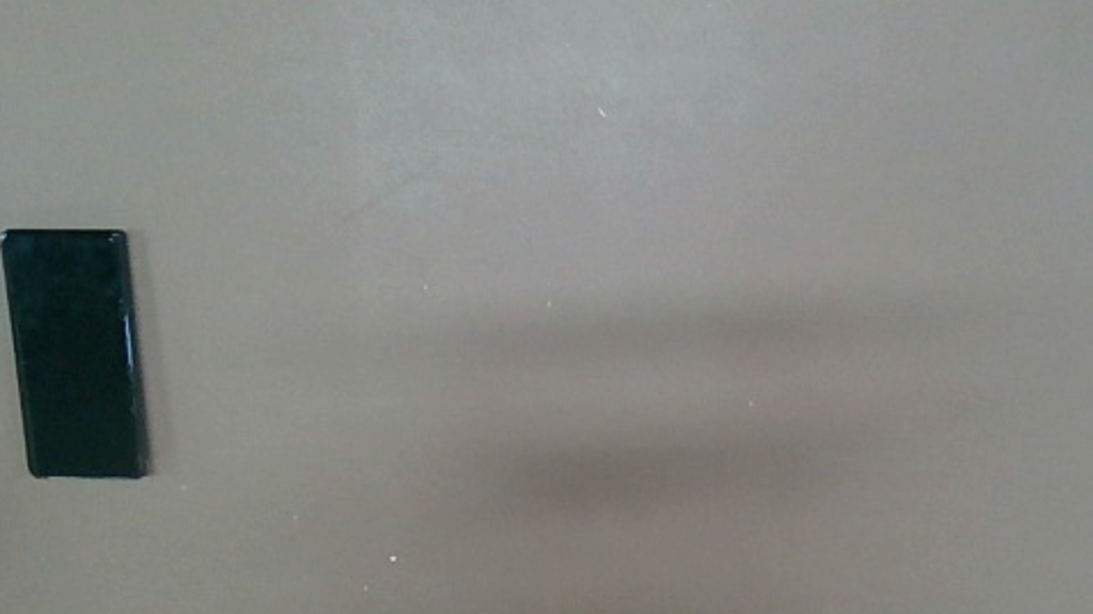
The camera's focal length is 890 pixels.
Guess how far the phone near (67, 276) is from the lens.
about 54.0cm
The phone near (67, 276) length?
about 15.7cm
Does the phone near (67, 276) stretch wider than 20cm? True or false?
false
